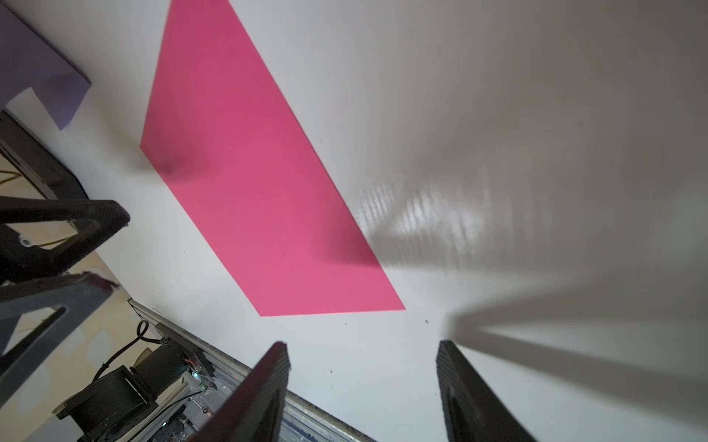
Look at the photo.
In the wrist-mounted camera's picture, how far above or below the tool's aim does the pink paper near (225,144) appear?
Up: 0.065 metres

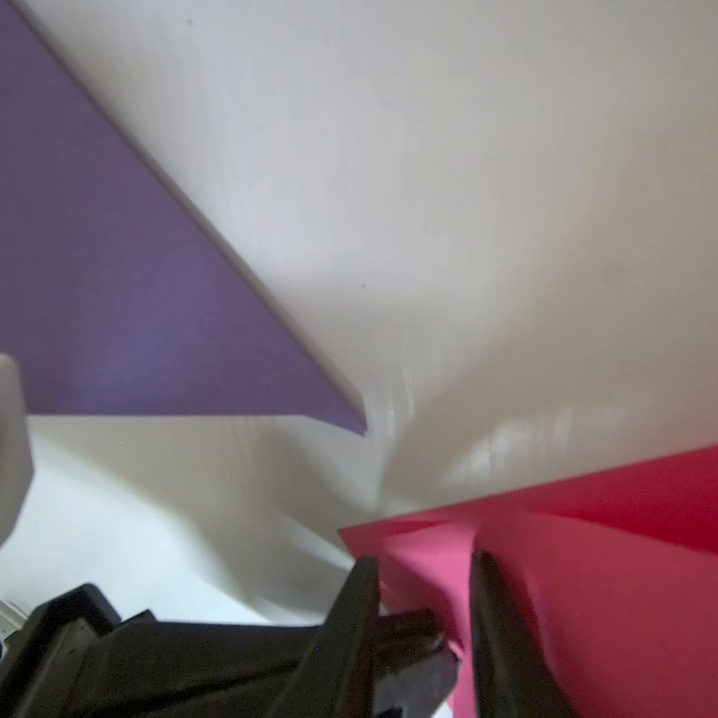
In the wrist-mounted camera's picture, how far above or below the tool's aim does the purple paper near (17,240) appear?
Up: 0.066 metres

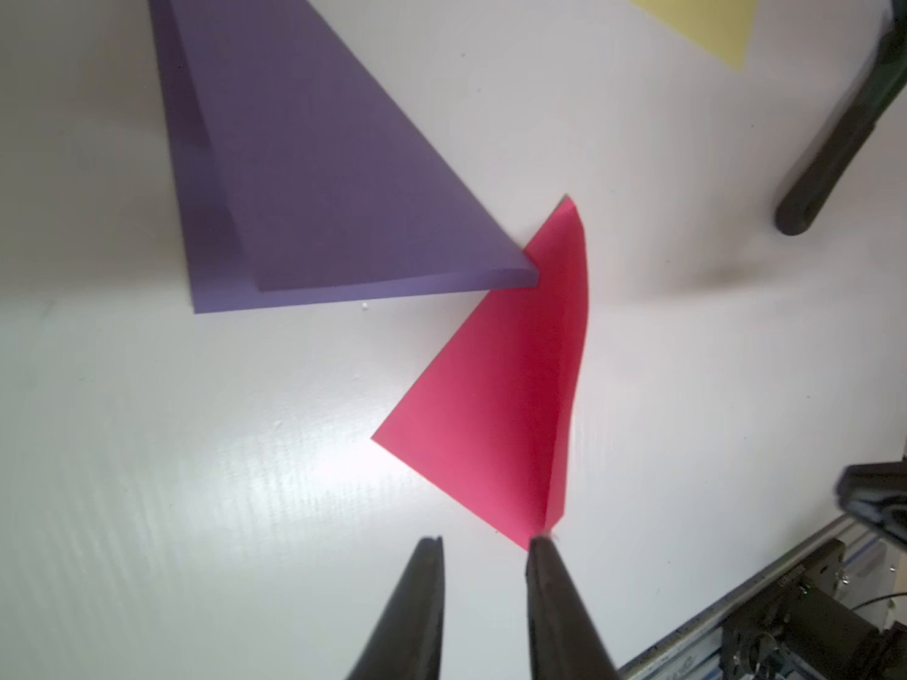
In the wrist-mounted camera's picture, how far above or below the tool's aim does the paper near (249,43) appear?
Up: 0.105 metres

